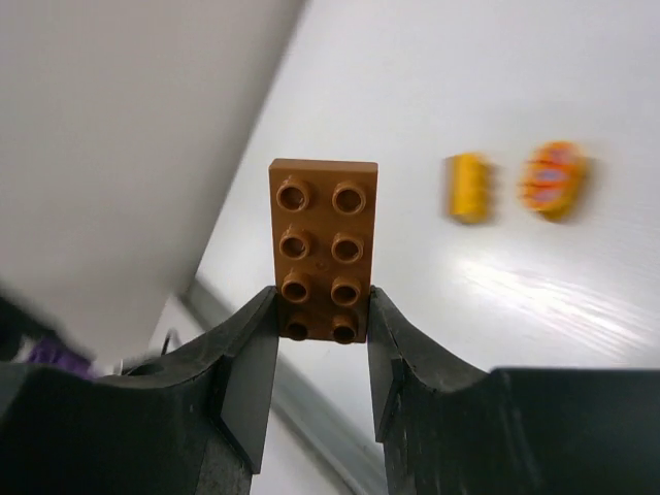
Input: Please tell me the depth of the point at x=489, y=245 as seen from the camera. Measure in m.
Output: 0.390 meters
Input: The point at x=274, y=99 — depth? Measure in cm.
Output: 76.1 centimeters
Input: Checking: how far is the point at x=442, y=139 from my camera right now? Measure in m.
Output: 0.463 meters
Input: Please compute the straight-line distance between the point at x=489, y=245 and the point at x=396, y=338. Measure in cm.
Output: 32.3 centimeters
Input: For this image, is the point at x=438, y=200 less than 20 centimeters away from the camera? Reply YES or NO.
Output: NO
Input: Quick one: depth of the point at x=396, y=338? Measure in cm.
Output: 9.5 centimeters
